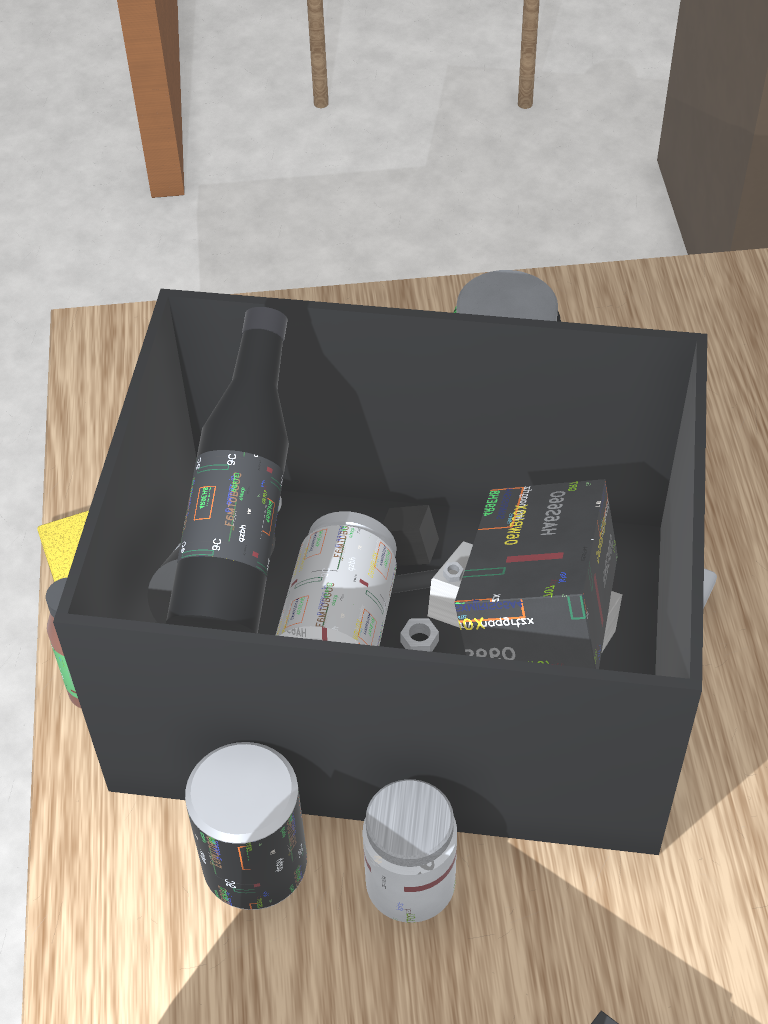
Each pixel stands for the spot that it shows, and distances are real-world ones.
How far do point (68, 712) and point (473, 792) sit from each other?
0.325m

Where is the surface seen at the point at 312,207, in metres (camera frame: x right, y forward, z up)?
(-0.125, 2.756, 0.534)

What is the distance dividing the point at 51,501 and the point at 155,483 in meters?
0.185

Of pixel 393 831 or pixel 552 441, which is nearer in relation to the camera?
pixel 393 831

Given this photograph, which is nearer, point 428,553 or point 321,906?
point 321,906

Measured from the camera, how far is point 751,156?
226.0cm

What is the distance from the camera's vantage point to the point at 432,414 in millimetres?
1220

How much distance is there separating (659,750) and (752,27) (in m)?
1.488

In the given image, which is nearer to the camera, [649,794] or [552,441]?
[649,794]

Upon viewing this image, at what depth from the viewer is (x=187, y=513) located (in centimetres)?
104.2

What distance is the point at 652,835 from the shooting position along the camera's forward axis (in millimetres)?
1090

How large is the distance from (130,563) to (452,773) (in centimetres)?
27.4

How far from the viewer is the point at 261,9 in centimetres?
312.6

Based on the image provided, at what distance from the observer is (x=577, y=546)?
1076 millimetres

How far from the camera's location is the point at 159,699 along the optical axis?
1.036 meters

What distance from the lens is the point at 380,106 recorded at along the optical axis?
2.927 meters

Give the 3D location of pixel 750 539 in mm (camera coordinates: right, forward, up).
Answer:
(299, 1283, -22)
